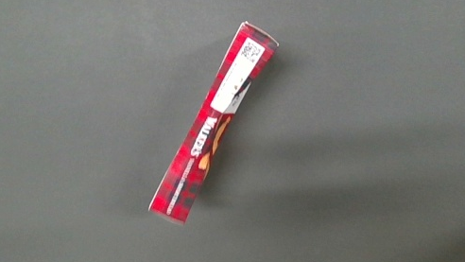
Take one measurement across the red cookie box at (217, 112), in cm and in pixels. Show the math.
True size: about 21.1 cm
Edges: (163, 216), (262, 30)
Size in the image = sqrt((262 - 163)^2 + (216 - 30)^2) = 211 px
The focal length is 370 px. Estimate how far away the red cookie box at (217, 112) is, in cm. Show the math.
Distance = focal length * true size / size in the image = 370 * 21.1 / 211 = 37.0 cm
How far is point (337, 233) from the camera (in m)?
0.486
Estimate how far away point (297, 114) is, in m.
0.453
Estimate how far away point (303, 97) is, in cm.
44.8
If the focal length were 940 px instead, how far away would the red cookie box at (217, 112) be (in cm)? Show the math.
Distance = focal length * true size / size in the image = 940 * 21.1 / 211 = 94.0 cm
